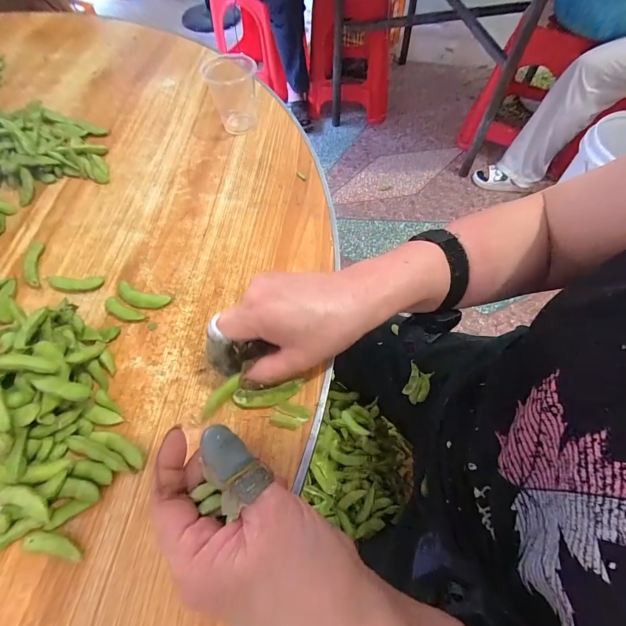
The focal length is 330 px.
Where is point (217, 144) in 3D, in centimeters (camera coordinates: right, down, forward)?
(-12.1, -21.2, 41.6)

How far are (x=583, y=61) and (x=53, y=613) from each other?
155.2 centimetres

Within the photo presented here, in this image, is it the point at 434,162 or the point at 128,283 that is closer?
the point at 128,283

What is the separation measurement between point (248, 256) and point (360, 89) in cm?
145.3

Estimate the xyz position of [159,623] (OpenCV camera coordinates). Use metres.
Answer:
(-0.096, 0.194, 0.206)

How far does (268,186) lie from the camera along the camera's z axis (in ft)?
1.25

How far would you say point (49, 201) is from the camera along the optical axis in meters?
0.38

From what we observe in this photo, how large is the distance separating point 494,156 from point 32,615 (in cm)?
165.0

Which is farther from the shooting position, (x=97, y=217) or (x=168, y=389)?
(x=97, y=217)

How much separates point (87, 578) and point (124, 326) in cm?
18.4

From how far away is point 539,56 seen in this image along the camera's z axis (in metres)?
1.11

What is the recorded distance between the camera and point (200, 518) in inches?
7.03

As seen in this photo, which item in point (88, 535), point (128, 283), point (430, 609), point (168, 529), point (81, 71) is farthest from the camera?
point (81, 71)

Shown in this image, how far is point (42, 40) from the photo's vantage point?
52.8 centimetres

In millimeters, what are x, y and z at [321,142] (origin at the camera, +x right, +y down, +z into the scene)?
(36, -753, 1454)

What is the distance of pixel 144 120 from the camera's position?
444mm

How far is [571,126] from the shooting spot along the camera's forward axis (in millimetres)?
1104

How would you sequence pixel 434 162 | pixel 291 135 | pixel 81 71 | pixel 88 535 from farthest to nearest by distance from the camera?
pixel 434 162, pixel 81 71, pixel 291 135, pixel 88 535

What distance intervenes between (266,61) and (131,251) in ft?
4.87

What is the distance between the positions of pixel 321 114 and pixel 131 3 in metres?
1.39

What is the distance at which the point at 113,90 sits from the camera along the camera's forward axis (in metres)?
0.47

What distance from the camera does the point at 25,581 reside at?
21.5 cm

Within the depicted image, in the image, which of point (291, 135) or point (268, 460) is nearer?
point (268, 460)
